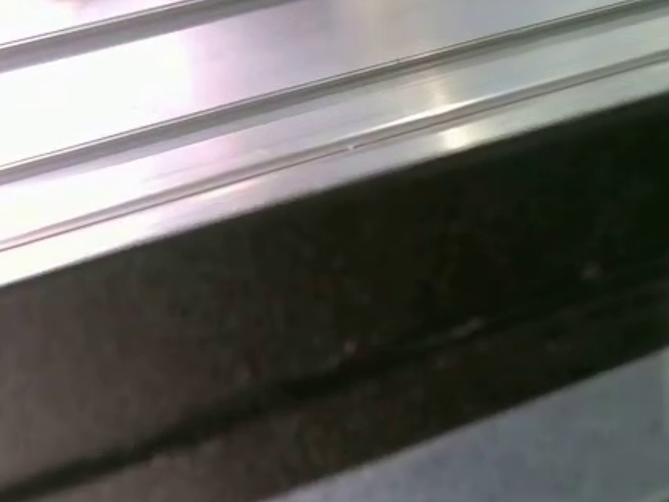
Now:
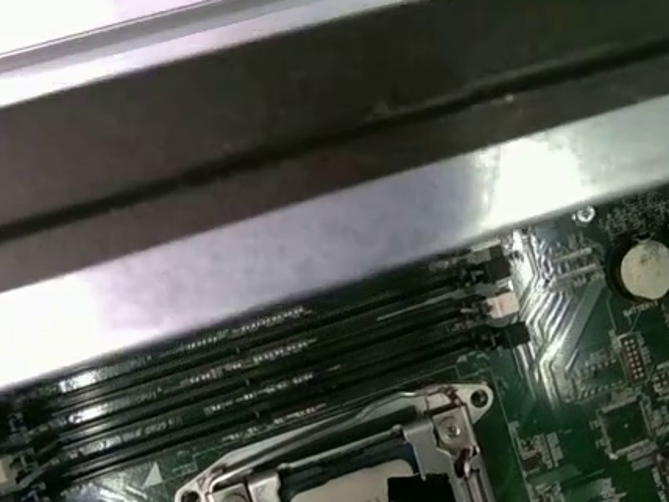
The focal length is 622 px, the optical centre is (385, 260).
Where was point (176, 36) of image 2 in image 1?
[195, 141]
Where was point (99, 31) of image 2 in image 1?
[114, 138]
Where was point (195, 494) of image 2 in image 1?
out of view
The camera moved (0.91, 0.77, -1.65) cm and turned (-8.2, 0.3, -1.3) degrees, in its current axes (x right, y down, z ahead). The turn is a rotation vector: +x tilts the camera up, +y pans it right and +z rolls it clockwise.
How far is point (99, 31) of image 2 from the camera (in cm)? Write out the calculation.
Same point in image 1: (114, 138)
Lens distortion: small
With the camera's turn undone = (114, 138) rotated by (8.2, -0.3, 1.3) degrees = (103, 35)
Disparity in x = 103 − 99 = 4 px, too small to triangulate
Depth ≈ 20.7 cm
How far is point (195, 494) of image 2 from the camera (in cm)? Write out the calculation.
Same point in image 1: out of view, so can't triangulate
Depth ≈ 18.6 cm
